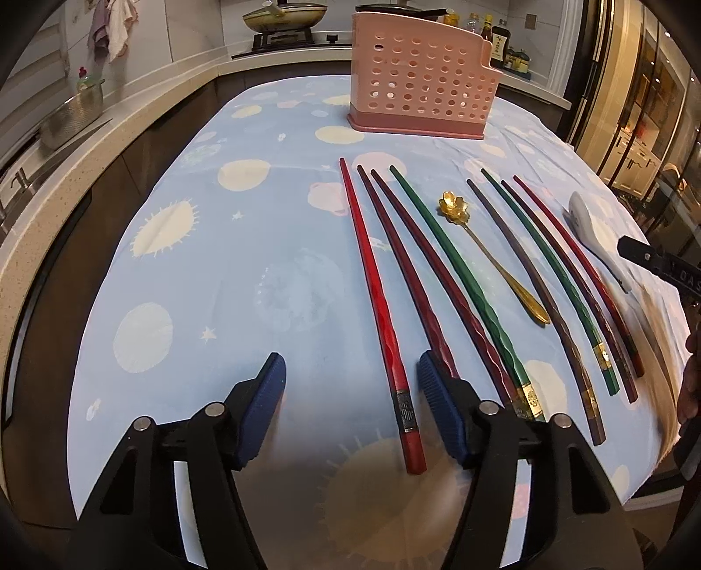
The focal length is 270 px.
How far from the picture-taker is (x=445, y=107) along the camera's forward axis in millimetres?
256

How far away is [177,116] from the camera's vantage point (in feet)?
1.33

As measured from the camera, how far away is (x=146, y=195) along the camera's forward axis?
1.160ft

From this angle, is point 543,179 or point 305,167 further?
point 543,179

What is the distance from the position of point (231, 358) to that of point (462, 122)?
0.35m

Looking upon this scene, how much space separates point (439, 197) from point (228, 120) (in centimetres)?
31.3

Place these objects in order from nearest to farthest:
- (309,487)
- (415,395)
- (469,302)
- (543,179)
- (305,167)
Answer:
(309,487)
(415,395)
(469,302)
(305,167)
(543,179)

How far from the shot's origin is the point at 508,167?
10.02 inches

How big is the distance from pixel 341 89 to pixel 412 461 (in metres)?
0.51

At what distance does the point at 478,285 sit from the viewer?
152mm

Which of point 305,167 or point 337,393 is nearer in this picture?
point 337,393

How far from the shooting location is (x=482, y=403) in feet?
0.25

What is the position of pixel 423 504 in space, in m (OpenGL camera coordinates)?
(0.031, -0.095, -0.085)

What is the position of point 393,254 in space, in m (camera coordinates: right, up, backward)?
(0.026, 0.019, -0.166)

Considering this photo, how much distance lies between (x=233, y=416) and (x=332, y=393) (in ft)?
0.17

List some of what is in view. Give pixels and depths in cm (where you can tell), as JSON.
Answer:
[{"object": "kitchen counter", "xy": [110, 127]}, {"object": "metal pot", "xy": [72, 116]}, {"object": "pink perforated utensil holder", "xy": [421, 75], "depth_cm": 22.0}, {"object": "gold flower spoon", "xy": [495, 259], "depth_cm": 16.8}, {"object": "blue patterned tablecloth", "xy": [272, 281], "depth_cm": 15.1}]

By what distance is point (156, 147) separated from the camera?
1.174 feet

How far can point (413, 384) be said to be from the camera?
0.12 metres
